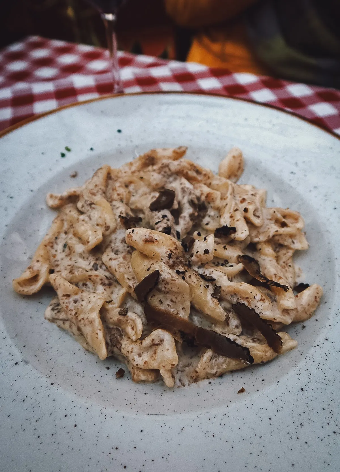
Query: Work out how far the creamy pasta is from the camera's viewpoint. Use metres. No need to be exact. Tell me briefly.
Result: 0.29 m or so.
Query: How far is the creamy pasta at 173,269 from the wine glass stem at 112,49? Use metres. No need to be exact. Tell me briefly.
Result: I get 0.23 m.
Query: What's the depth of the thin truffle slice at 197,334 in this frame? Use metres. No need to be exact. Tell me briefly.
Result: Somewhere near 0.28 m.
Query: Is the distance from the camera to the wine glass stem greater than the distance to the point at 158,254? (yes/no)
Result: yes
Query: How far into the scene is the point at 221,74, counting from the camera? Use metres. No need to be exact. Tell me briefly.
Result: About 0.49 m from the camera.
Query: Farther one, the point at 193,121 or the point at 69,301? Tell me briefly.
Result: It would be the point at 193,121.
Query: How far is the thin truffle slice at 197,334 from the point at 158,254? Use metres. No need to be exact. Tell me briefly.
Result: Looks like 0.05 m.
